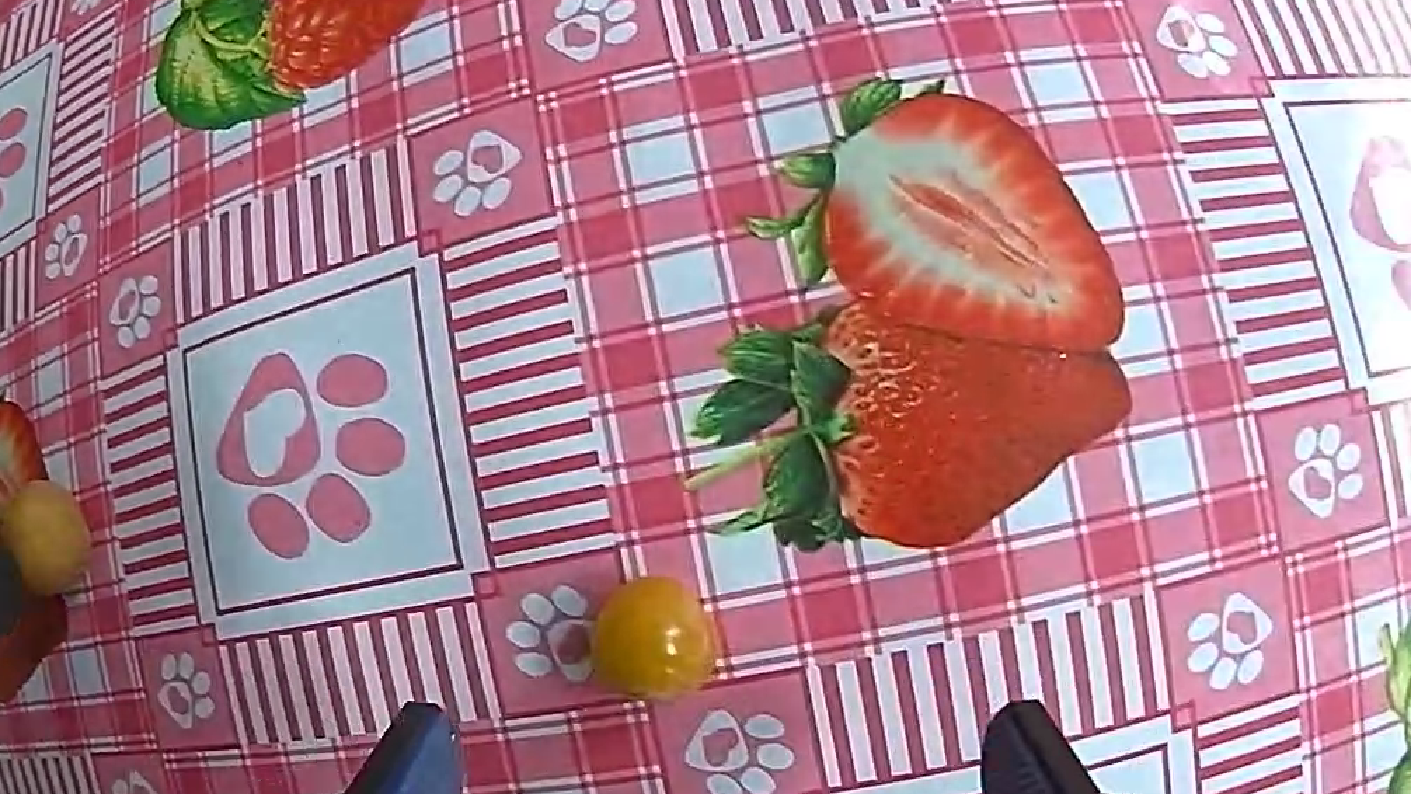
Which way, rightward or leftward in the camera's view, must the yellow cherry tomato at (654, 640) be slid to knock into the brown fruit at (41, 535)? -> leftward
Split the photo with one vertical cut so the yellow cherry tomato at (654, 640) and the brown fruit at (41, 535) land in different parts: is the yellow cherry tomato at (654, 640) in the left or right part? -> right
